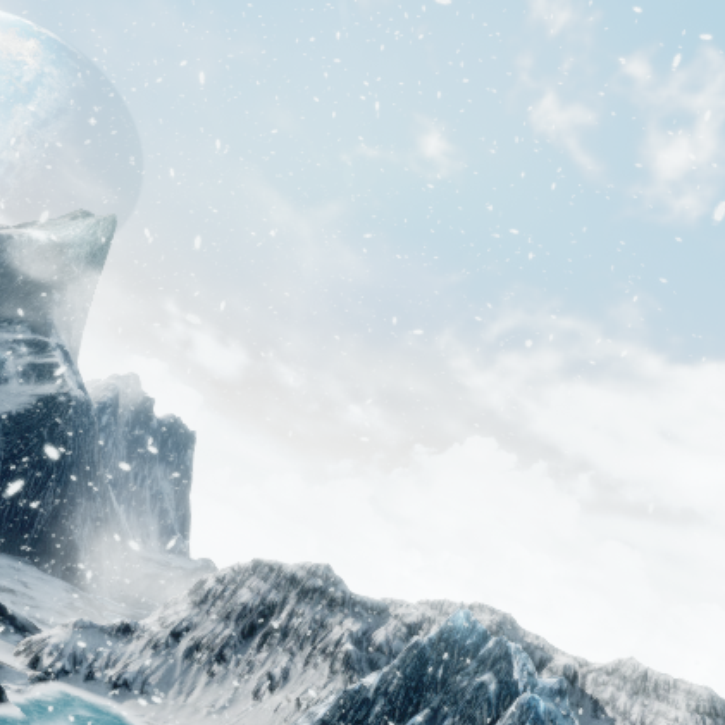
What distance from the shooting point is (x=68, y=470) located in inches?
1472

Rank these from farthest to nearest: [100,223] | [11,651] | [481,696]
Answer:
[100,223]
[11,651]
[481,696]

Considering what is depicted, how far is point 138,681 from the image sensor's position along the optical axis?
53.4 feet

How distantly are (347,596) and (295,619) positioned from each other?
2035mm

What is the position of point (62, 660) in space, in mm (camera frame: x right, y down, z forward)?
(-7924, 7847, 15593)

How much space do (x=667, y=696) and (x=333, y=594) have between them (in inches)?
415

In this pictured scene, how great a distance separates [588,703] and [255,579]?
11.3 meters

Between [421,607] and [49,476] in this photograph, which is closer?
[421,607]

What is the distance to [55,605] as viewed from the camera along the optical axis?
24.9 metres

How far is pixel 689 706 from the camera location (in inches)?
598

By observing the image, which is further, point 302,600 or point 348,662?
point 302,600

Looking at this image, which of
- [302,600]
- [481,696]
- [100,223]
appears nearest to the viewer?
[481,696]

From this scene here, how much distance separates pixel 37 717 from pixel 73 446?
1127 inches

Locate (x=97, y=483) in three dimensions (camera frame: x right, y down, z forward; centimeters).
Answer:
(-1866, 835, 4049)

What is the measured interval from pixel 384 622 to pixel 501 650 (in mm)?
4939

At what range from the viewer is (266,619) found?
19.0 metres

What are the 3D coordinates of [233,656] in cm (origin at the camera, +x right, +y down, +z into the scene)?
(-392, 898, 1782)

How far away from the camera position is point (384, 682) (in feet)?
49.2

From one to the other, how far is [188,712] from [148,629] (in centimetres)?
334

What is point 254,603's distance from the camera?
19323 millimetres

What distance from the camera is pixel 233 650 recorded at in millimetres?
17970

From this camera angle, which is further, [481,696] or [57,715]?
[481,696]

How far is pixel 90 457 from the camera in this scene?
133 feet
